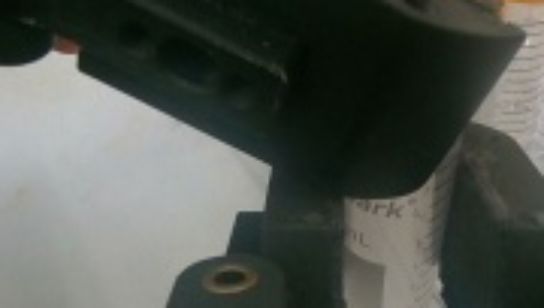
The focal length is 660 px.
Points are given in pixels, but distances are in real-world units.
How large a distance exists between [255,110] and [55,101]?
0.825 ft

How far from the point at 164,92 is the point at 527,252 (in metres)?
0.045

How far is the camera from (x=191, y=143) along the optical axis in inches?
10.83

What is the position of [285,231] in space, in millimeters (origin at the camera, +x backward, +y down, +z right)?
(-73, 9, 2)

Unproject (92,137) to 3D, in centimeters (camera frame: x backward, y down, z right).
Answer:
(-28.6, -0.7, -7.4)

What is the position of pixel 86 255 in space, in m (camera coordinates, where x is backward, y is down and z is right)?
(-0.240, 0.036, -0.065)

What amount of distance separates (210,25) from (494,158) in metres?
0.041

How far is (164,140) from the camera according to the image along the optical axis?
0.913 feet

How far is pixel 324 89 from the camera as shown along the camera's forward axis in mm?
72

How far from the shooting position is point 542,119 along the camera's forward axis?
159mm

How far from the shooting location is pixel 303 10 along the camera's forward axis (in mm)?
69

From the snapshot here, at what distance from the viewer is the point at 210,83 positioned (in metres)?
0.073

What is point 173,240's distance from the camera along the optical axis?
24.0 cm

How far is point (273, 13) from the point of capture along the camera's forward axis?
0.070 meters

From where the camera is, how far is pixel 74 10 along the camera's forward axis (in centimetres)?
7.1

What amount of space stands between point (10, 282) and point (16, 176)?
5.4 centimetres
